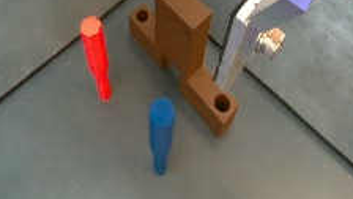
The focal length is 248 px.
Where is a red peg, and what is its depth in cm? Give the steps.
Pixel: (97, 57)
Edges: (88, 18), (107, 100)
Size in the image = √((107 − 88)² + (100 − 18)²) = 84 px
Real size ≈ 9.9 cm
Depth = focal length × real size ÷ size in the image = 248 × 9.9 ÷ 84 = 29.2 cm
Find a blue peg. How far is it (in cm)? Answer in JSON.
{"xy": [161, 133], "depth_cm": 21.4}
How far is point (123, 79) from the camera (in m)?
0.349
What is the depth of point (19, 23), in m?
0.334
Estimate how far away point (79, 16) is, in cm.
37.8
